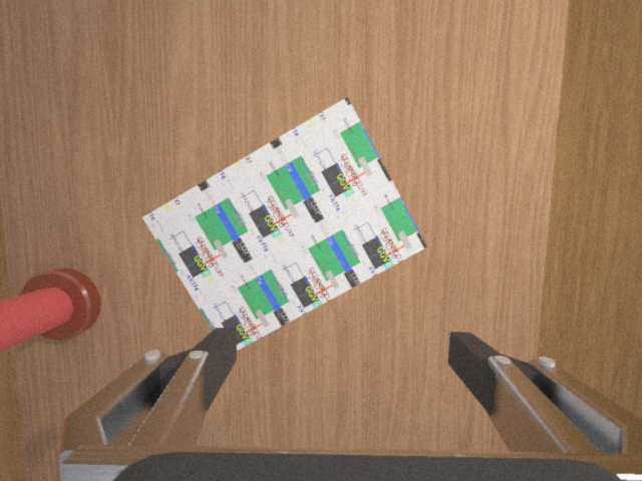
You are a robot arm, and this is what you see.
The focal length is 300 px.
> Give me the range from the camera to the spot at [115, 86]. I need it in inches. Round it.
14 inches.
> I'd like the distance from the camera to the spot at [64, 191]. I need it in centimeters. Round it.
38 centimeters.
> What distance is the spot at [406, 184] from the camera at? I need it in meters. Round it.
0.37 meters.
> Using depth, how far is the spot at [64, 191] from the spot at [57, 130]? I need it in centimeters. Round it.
7 centimeters.
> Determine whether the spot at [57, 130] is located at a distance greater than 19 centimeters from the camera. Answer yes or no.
Yes.
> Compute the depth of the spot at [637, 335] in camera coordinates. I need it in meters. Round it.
1.12 meters.
